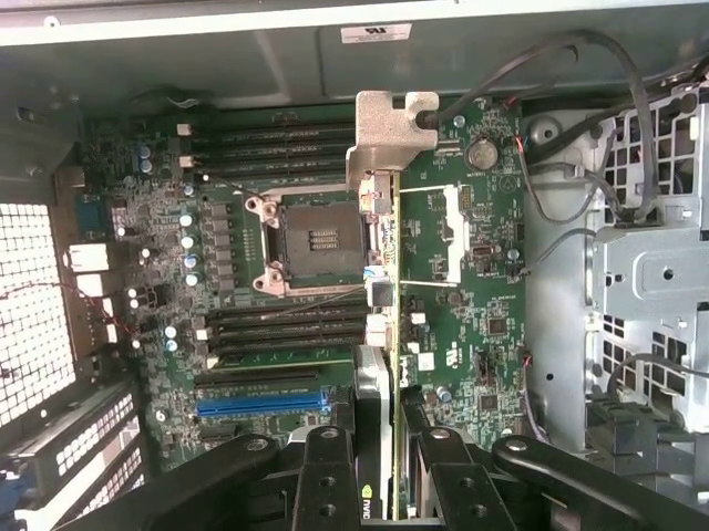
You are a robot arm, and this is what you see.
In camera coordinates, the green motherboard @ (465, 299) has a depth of 31.5 cm.
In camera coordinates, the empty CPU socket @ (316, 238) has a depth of 30.4 cm.
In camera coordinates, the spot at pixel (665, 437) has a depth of 25.2 cm.
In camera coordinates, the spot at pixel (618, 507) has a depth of 8.0 cm.
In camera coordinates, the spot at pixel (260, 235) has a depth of 30.3 cm.
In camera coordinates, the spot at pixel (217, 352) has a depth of 30.3 cm.
